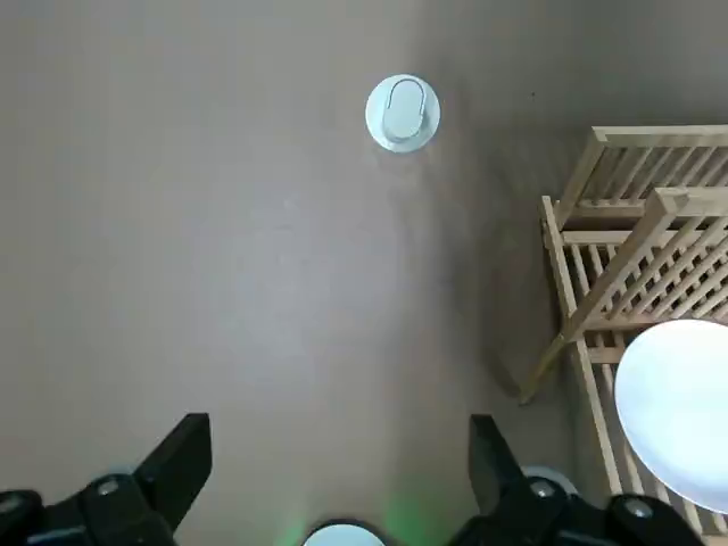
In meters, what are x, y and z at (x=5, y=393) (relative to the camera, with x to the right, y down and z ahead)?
(-0.550, 0.174, 0.667)

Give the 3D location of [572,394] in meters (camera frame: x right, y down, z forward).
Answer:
(0.305, 0.170, 0.648)

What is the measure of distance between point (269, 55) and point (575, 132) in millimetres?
402

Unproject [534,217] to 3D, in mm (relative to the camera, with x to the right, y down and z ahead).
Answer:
(226, -83, 591)

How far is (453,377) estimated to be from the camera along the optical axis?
647 millimetres

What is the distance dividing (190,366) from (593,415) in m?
0.532

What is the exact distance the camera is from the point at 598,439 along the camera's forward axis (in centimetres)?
42.8

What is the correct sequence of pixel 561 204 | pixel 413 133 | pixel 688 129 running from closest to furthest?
pixel 413 133 < pixel 688 129 < pixel 561 204

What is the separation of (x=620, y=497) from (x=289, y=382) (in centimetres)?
59.5

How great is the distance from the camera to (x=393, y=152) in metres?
0.576

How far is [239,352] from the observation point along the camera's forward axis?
64.5 centimetres

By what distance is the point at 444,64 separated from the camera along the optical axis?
0.550 metres

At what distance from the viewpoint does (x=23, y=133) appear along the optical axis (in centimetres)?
57.9

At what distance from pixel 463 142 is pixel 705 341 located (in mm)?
354

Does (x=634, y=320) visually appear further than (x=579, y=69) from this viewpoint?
No

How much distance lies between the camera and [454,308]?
24.53 inches

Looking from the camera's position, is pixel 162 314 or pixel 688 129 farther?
pixel 162 314

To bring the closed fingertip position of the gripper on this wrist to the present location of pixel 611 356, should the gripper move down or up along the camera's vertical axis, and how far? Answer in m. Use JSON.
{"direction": "down", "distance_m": 0.034}

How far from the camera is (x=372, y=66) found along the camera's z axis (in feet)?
1.810

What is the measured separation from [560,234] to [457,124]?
0.192m

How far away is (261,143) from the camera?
576 millimetres

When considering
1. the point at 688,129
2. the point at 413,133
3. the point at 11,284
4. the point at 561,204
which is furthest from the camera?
the point at 11,284

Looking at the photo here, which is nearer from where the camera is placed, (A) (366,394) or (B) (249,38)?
(B) (249,38)

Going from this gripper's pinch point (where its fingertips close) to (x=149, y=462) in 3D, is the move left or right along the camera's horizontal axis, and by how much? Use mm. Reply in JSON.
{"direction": "left", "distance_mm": 46}

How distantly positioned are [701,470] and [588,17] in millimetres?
523

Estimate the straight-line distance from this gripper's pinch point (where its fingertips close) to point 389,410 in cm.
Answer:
52.8

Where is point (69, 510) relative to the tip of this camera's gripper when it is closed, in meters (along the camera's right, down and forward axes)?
(-0.056, -0.001, -0.062)
